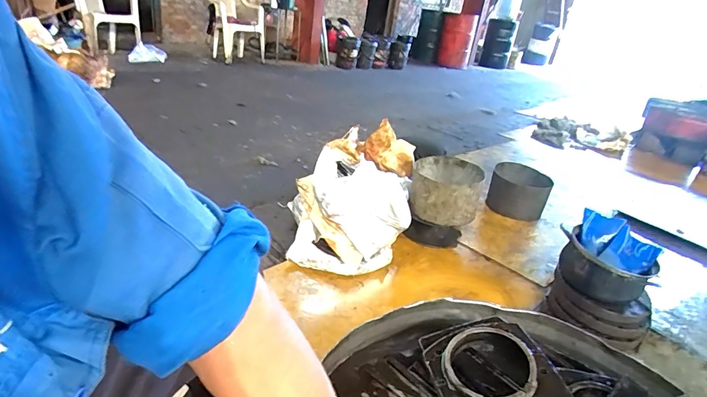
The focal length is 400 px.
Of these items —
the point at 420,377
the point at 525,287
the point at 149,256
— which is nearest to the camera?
the point at 149,256

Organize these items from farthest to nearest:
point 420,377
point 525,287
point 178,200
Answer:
point 525,287, point 420,377, point 178,200

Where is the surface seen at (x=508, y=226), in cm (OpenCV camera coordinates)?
(69.9, 12.6, 182.3)

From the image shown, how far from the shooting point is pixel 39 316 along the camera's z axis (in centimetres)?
24.9

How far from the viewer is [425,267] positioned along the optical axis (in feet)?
4.958

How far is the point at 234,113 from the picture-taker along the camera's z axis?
274.6 centimetres

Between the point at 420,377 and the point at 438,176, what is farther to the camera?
the point at 438,176

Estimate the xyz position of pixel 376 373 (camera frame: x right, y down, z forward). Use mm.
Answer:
(34, 259, 600)

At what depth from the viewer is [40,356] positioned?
0.231 m

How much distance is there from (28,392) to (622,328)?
1.269m

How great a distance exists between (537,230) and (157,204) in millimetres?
1818

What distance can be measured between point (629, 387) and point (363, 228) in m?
1.041

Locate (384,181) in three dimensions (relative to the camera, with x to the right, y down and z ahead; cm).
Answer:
(12.6, -6.7, 163.0)

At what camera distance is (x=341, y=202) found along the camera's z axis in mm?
1500

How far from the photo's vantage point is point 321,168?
1.581 m

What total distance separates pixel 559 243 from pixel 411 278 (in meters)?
0.720

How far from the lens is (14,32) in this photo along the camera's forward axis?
0.663 ft

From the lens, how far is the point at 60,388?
0.236 meters

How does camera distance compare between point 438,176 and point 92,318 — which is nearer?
point 92,318

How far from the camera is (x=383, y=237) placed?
1.519m

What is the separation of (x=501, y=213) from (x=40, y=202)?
1.983 m

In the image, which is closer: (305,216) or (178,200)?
(178,200)

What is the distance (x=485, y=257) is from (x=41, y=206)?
1564 millimetres
